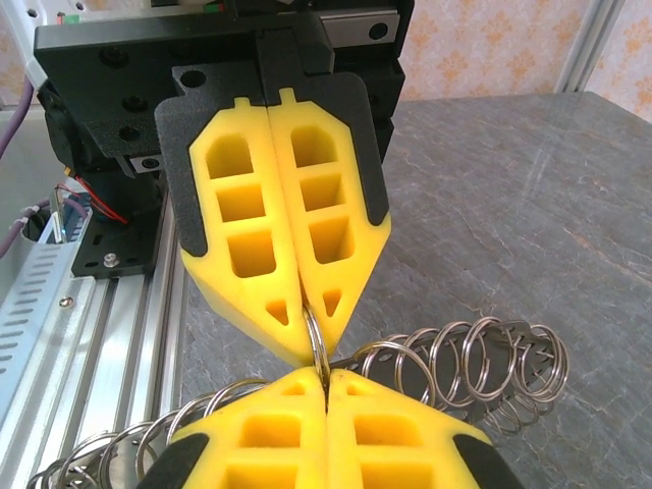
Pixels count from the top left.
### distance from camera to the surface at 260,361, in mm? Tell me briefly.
In this image, the depth of the surface at 260,361 is roughly 295 mm.

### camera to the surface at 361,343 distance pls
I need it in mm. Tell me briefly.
The z-distance from the camera to the surface at 361,343 is 309 mm.

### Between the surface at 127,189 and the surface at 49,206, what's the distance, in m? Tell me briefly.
The straight-line distance between the surface at 127,189 and the surface at 49,206 is 0.125 m.

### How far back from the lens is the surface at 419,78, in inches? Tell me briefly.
The surface at 419,78 sits 28.6 in from the camera.

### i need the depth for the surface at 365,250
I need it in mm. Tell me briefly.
The estimated depth of the surface at 365,250 from the camera is 98 mm.

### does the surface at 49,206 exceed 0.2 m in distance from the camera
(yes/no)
yes

